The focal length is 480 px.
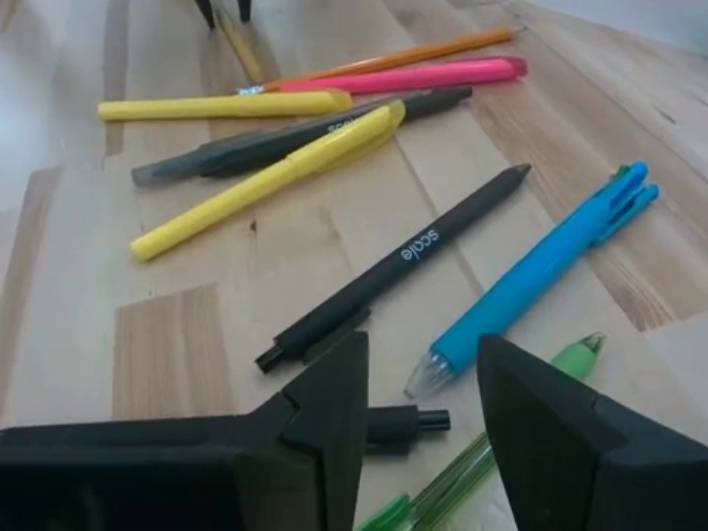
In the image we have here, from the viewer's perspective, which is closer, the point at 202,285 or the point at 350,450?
the point at 350,450

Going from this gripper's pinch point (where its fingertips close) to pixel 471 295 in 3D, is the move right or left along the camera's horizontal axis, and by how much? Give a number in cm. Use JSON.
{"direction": "right", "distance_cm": 2.7}

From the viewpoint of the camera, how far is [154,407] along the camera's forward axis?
0.517ft

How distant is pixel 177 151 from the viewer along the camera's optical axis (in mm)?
245

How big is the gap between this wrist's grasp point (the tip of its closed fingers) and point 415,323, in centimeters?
6.2

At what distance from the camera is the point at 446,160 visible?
8.97 inches

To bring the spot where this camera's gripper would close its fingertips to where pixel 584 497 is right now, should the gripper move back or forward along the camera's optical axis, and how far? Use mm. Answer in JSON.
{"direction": "back", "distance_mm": 48}

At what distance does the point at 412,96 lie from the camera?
0.251m

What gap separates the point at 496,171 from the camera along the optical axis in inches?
8.66

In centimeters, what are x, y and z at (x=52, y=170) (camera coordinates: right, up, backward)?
(-14.7, 4.7, -24.2)

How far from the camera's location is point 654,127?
234mm

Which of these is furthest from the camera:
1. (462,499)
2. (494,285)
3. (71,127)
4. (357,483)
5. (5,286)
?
(71,127)

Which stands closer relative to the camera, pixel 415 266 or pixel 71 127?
pixel 415 266

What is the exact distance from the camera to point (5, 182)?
0.239 metres

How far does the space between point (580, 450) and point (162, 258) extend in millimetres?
177

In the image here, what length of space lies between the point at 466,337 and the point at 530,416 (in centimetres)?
8.0

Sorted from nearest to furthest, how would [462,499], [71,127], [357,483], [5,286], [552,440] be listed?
[552,440], [357,483], [462,499], [5,286], [71,127]

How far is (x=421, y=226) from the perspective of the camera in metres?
0.201

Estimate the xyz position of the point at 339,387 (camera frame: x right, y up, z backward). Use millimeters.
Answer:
(-2, -19, -77)

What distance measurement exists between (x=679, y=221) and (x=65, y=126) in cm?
30.6

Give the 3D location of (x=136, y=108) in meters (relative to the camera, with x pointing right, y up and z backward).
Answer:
(-0.115, 0.083, -0.261)

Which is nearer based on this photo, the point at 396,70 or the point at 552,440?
the point at 552,440

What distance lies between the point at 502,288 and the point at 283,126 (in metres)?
0.149

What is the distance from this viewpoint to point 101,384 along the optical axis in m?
0.165

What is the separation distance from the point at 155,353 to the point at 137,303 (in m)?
0.025

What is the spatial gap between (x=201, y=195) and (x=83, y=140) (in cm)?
8.6

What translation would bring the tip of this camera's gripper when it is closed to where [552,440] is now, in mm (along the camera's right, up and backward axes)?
(13, -7, 39)
